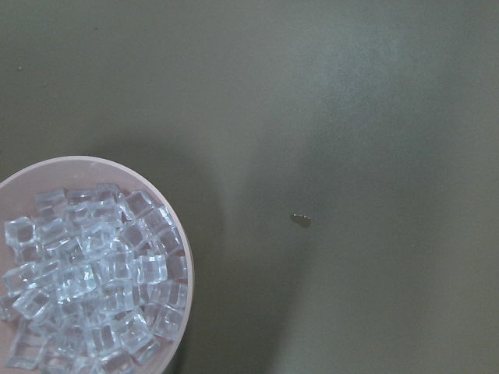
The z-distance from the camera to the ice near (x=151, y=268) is 30.9 cm.
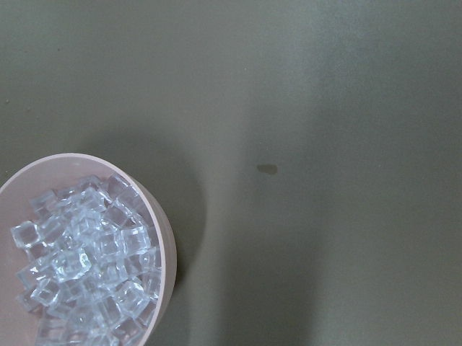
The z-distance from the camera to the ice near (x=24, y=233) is 34.6 cm.
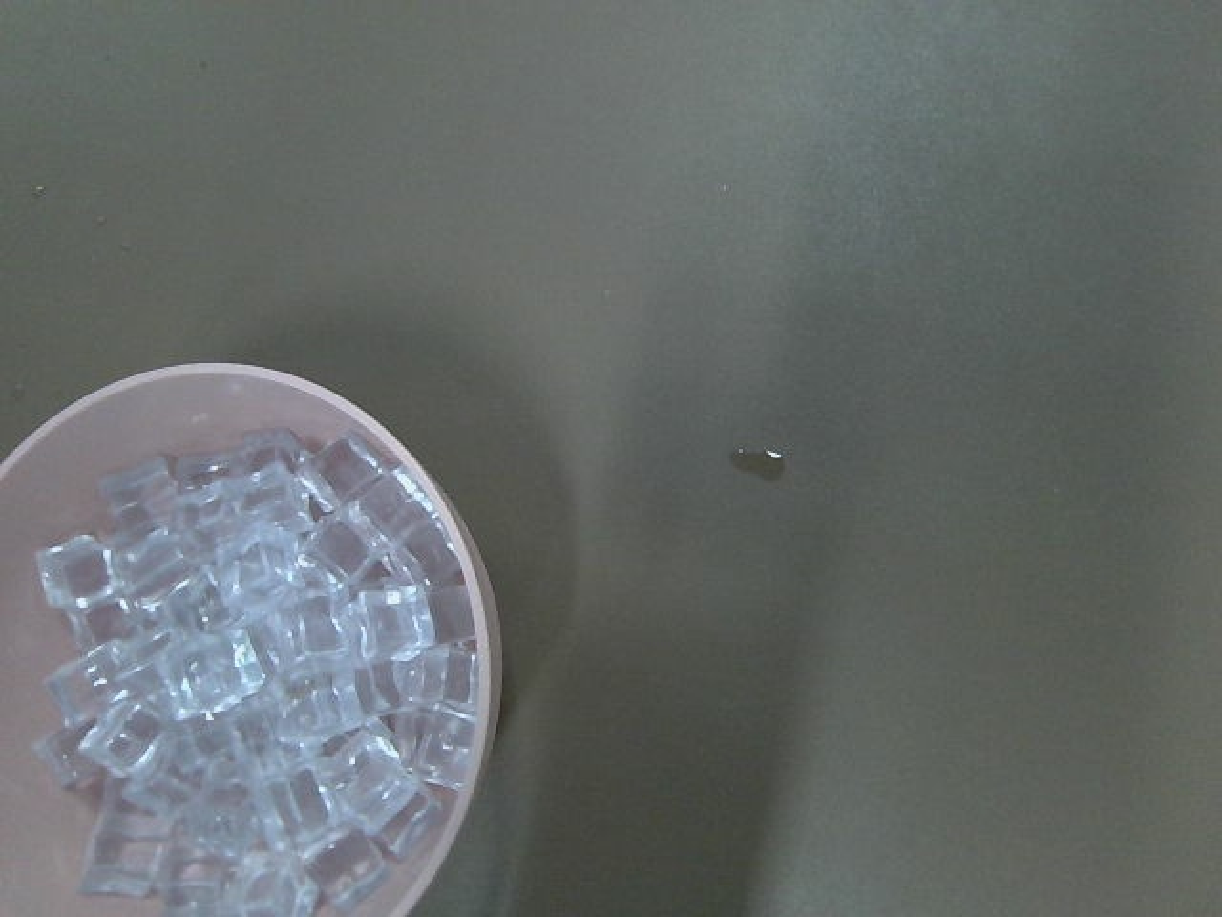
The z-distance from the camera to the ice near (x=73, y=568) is 32.8 cm.
